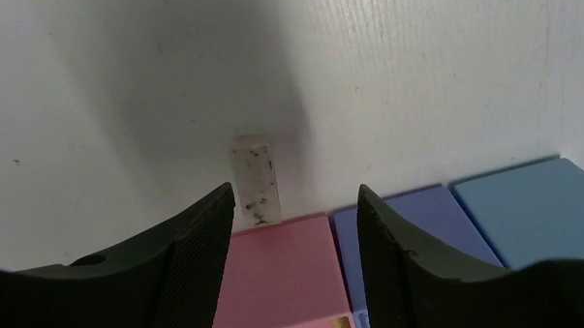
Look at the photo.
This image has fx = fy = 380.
### How far does the pink bin at pixel (283, 322) sit to either side of the jaws in cm?
Left 0.6 cm.

